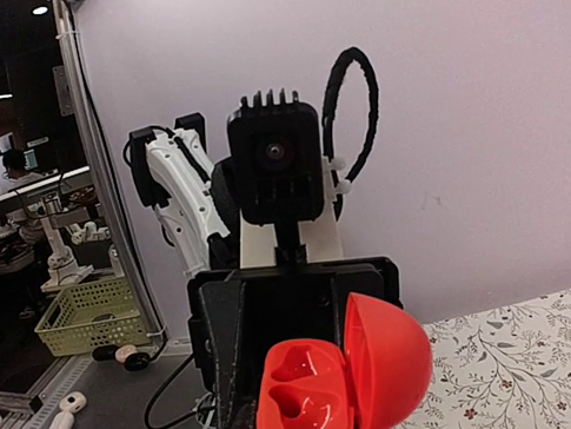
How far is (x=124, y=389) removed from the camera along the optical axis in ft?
2.174

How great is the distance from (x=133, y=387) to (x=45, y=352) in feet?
7.841

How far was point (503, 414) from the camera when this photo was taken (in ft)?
1.386

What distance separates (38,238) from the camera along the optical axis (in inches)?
113.12

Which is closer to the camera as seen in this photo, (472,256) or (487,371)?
(487,371)

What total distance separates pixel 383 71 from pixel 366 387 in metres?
0.616

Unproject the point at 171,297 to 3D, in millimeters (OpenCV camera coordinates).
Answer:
(-230, 166, 776)

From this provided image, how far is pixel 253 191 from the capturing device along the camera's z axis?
166 millimetres

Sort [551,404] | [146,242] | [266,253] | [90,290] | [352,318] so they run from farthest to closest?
[90,290]
[146,242]
[551,404]
[266,253]
[352,318]

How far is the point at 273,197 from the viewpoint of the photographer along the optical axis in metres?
0.168

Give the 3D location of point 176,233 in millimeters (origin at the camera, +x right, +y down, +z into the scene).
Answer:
(-140, 25, 500)

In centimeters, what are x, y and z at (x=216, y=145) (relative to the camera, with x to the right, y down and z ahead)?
(-11.9, -11.7, 67.3)

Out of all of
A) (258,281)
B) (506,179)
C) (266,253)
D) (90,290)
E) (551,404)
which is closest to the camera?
(258,281)

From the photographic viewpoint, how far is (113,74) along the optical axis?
65.4 centimetres

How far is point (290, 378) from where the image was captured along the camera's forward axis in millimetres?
92

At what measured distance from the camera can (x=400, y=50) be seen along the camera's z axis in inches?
23.55

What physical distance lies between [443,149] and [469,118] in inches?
2.78

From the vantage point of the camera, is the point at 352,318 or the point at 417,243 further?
the point at 417,243

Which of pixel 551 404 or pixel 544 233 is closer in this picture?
pixel 551 404

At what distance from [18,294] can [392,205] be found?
3.675 meters

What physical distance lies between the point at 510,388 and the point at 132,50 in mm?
807

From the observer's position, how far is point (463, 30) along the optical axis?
574mm

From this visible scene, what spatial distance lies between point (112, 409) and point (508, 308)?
72.7cm
